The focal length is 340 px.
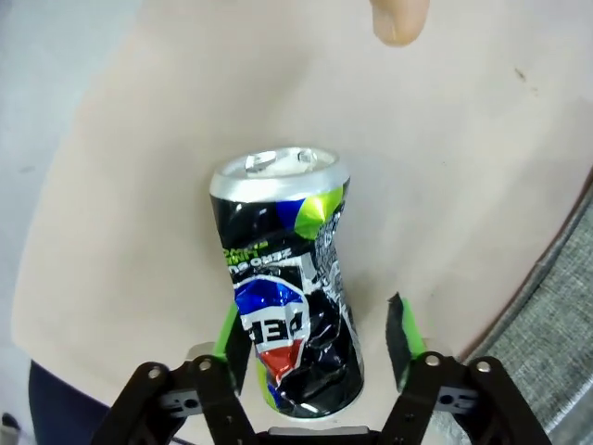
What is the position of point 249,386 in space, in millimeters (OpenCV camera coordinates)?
(-31, 96, 188)

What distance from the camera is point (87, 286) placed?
0.153 metres

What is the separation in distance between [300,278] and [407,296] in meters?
0.088

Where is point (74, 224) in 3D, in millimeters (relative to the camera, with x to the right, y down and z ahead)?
(-112, -1, 141)

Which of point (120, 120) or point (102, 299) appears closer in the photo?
point (120, 120)

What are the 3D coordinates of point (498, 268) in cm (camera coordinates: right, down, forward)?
(12.1, 2.5, 17.9)

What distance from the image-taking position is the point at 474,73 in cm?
14.0

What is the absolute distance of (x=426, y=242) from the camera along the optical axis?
0.167 metres

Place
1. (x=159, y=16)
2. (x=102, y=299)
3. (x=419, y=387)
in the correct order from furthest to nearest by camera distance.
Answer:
(x=102, y=299)
(x=159, y=16)
(x=419, y=387)

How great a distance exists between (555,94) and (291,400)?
0.716 ft

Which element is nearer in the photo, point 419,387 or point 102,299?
point 419,387

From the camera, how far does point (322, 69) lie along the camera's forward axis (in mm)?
134

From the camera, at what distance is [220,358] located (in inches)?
4.11

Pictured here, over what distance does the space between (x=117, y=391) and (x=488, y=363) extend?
0.694 feet

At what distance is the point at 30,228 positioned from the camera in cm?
14.0

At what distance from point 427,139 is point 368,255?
0.064 m

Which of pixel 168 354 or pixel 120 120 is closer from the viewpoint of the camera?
pixel 120 120

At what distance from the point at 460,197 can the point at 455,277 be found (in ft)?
0.155

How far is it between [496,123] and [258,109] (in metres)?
0.121

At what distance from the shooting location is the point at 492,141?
6.00 inches

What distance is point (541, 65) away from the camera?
5.51 inches

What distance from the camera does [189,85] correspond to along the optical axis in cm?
12.9

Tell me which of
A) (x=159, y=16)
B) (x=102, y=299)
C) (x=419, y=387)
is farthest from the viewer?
(x=102, y=299)
